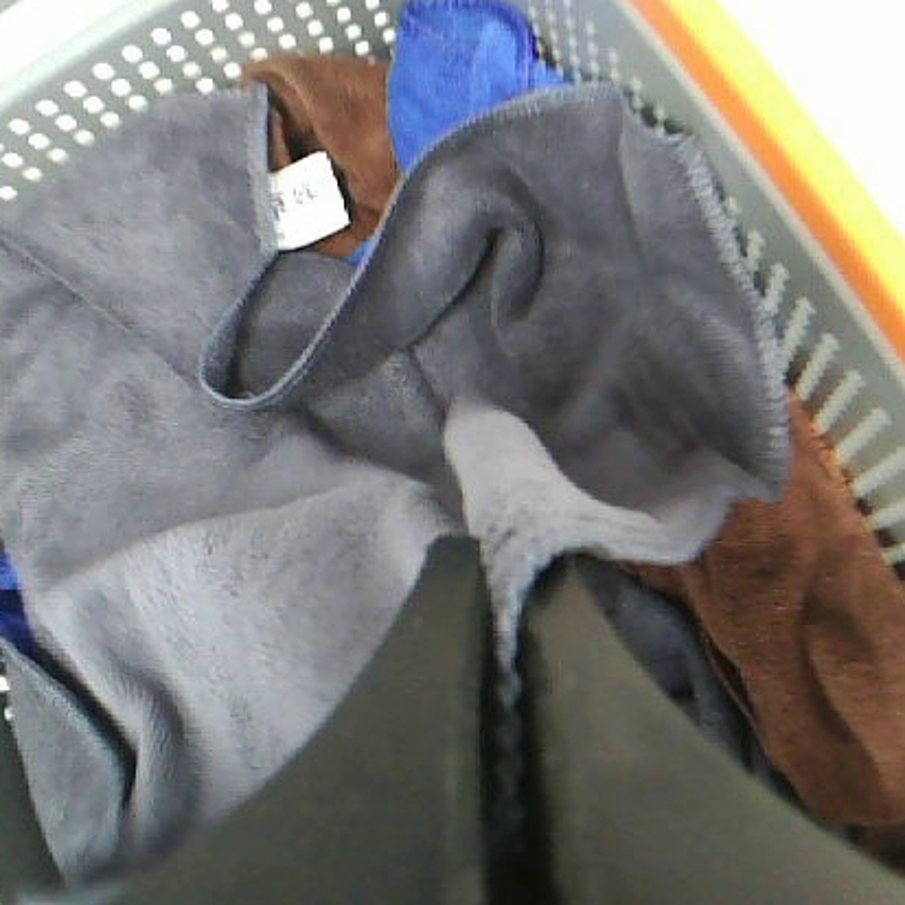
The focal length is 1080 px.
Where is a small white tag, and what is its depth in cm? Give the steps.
Position in the image: (301, 202)
Opposite edges: (291, 165), (317, 242)
Apparent size = √((317 − 291)² + (242 − 165)²) = 81 px
Actual size ≈ 2.7 cm
Distance from the camera = focal length × actual size ÷ apparent size = 1080 × 2.7 ÷ 81 = 36.0 cm
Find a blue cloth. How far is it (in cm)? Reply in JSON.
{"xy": [461, 62], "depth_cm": 33.4}
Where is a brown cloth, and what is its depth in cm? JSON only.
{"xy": [844, 667], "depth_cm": 28.3}
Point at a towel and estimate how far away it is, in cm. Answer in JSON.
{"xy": [233, 489], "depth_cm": 35.0}
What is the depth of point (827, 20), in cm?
42.4
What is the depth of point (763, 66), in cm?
21.4
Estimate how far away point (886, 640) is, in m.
0.278
